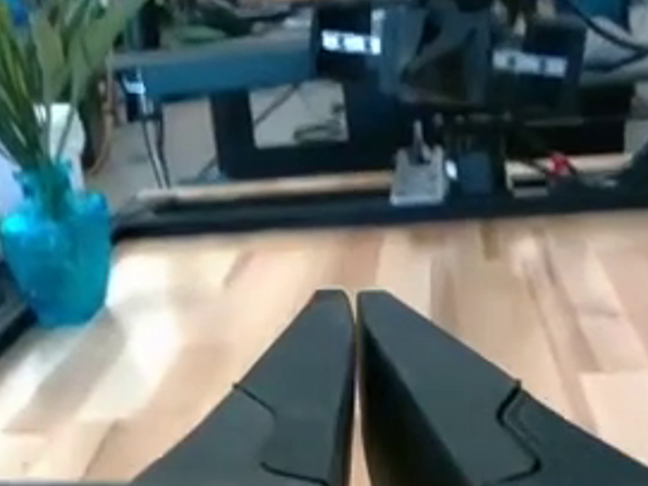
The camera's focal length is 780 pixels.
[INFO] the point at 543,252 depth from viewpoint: 65.6 centimeters
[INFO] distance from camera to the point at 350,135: 115.6 centimeters
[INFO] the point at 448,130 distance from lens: 74.3 centimeters
